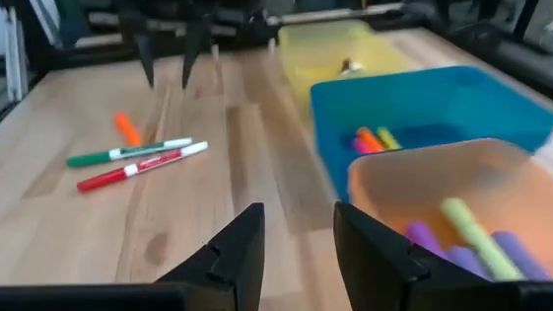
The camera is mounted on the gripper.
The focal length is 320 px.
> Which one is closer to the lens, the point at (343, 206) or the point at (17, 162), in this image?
the point at (343, 206)
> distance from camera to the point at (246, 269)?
~0.070 metres
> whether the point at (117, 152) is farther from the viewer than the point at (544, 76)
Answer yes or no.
no
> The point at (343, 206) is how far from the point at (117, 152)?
~0.327 metres
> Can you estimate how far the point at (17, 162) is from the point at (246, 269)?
~0.425 metres
